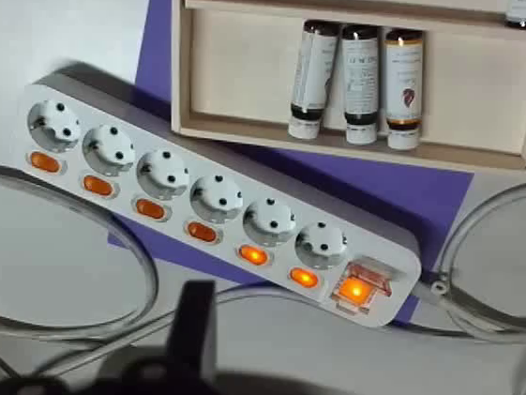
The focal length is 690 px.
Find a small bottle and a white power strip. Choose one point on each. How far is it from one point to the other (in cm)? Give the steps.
Small bottle: at (320, 32), depth ≈ 45.2 cm
White power strip: at (173, 182), depth ≈ 50.8 cm
Offset across the image ≈ 14.1 cm
Depth offset = 50.8 - 45.2 = 5.6 cm
Straight-line distance = sqrt(offset across the image^2 + depth offset^2) = sqrt(14.1^2 + 5.6^2) = 15.2 cm
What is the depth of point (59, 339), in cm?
59.7
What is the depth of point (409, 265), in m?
0.49
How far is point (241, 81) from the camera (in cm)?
49.3
